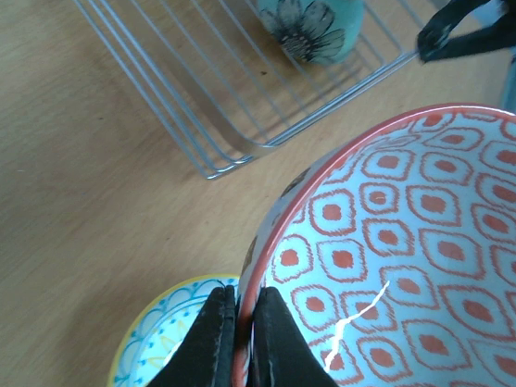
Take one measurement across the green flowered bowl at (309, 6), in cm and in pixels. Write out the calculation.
Physical span ≈ 10.1 cm
Edge pixels: (258, 12), (362, 12)
Span in pixels = 362 - 258 = 104 px
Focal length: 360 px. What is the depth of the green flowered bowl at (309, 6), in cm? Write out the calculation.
Distance = focal length * physical span / span in pixels = 360 * 10.1 / 104 = 35.0 cm
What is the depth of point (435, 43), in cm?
18.5
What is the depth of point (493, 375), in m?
0.117
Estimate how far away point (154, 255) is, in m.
0.268
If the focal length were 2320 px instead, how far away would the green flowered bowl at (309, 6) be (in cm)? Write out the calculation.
Distance = focal length * physical span / span in pixels = 2320 * 10.1 / 104 = 225.3 cm
